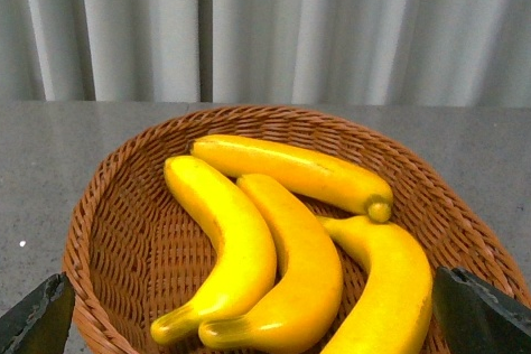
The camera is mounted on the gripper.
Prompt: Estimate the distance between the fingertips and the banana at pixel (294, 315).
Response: 157 mm

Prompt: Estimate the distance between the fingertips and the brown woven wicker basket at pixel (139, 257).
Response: 232 mm

